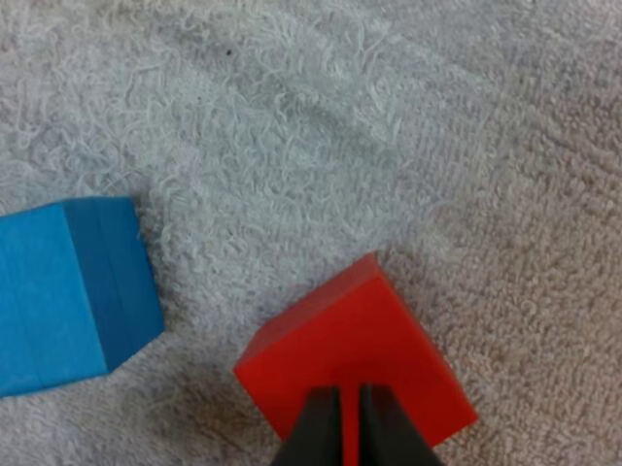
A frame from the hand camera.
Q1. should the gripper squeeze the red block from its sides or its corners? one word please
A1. sides

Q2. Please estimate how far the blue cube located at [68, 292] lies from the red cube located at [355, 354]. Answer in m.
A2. 0.064 m

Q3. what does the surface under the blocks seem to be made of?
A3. it looks like a soft, fuzzy fabric, like terry cloth.

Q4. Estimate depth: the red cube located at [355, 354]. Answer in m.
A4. 0.119 m

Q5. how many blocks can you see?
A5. there are two blocks.

